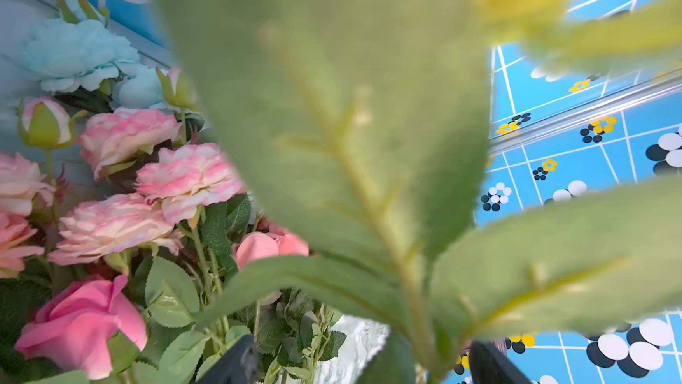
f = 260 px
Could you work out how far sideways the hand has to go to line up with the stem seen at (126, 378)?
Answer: 15.6 centimeters left
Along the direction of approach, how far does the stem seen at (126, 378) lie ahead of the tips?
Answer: about 4.4 centimeters
